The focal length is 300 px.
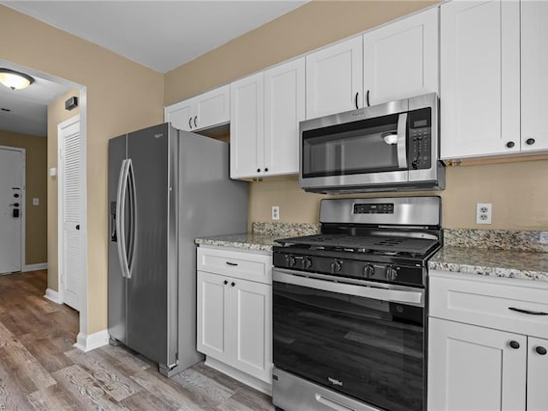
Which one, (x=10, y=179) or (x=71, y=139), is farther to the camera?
(x=10, y=179)

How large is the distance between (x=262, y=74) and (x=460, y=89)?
135 cm

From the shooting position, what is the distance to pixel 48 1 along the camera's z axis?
219cm

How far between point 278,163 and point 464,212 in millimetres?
1222

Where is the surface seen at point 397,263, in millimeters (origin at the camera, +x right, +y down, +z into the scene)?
(552, 259, 1325)

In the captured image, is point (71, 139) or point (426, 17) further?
point (71, 139)

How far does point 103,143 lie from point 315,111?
1.99 m

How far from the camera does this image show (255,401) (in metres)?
1.86

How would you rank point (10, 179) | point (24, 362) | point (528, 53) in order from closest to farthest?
point (528, 53) < point (24, 362) < point (10, 179)

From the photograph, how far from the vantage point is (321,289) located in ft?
5.12

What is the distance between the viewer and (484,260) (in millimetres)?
1294

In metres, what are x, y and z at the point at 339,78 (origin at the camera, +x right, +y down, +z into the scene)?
(0.41, -0.80, 1.90)

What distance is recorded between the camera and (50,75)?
2.47 m

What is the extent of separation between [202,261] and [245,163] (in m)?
0.82

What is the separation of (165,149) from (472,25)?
195 centimetres

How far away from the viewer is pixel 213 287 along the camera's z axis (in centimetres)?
215

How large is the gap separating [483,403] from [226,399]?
1391mm

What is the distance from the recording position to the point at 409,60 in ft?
5.38

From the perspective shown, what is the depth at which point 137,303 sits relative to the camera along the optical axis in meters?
2.40

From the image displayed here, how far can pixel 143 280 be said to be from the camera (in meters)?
2.34

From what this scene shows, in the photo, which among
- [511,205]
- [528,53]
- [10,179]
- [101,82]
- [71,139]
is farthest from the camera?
[10,179]

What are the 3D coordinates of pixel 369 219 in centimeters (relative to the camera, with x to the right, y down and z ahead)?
(63, 9, 198)
